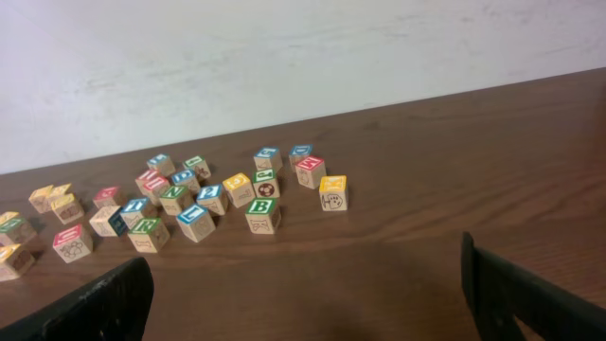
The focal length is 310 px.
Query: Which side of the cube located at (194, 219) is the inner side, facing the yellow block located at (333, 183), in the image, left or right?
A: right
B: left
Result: A
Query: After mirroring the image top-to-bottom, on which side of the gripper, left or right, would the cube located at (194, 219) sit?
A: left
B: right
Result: A
